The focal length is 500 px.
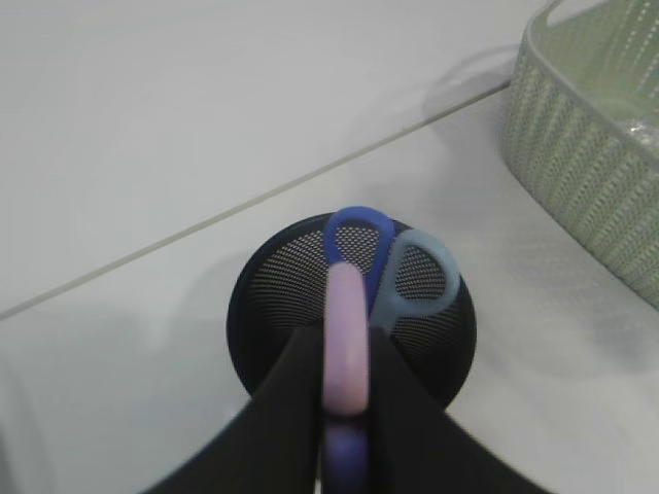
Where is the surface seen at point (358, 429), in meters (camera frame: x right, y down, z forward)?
(0.005, 0.035, 0.090)

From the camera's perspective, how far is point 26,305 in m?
0.275

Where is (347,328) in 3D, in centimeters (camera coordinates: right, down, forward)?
(0.3, 1.8, 9.3)

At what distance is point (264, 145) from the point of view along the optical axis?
0.344 meters

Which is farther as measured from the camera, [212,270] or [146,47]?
[146,47]

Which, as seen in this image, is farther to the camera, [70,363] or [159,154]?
[159,154]

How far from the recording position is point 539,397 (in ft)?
0.837

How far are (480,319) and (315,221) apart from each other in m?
0.136

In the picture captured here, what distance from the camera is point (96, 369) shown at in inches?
10.12

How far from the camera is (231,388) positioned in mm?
254

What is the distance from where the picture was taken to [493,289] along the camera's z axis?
11.37 inches

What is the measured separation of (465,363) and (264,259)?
7.6 cm

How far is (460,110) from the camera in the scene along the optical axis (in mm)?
370

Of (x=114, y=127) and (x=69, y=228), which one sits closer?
(x=69, y=228)

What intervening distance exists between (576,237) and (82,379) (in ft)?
0.930

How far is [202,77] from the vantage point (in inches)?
14.93

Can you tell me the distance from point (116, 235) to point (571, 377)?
0.862ft

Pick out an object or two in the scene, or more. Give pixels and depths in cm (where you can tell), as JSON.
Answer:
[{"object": "black mesh pen holder", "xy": [253, 309]}, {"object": "pink glue pen", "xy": [345, 319], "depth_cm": 9.4}]
